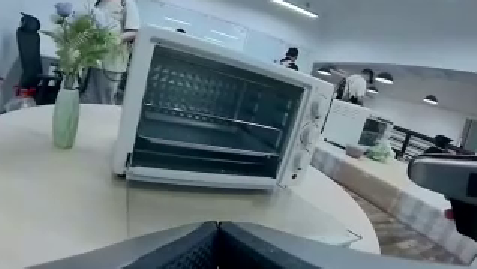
- the toaster oven at 213,116 physical width: 26cm
